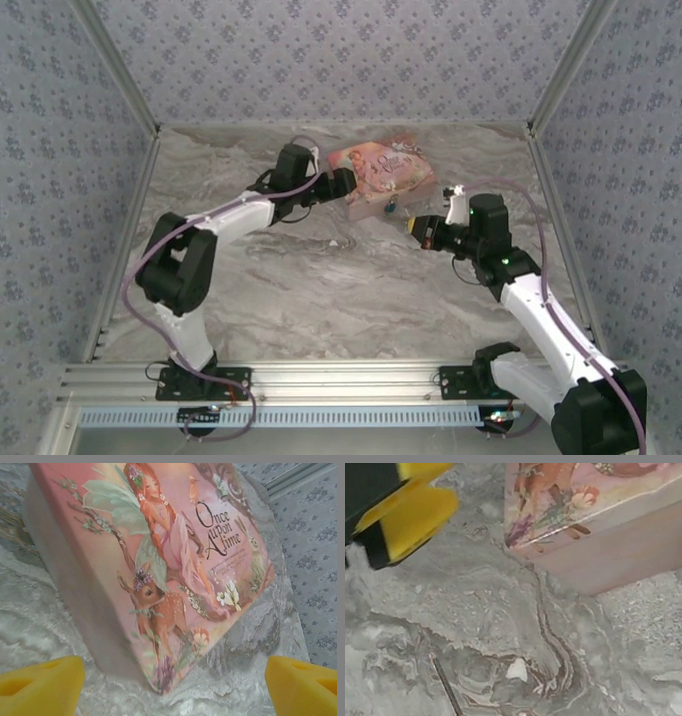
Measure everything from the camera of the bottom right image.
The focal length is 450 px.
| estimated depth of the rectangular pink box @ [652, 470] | 236 mm |
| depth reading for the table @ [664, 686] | 273 mm |
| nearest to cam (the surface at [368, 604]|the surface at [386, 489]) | the surface at [386, 489] |
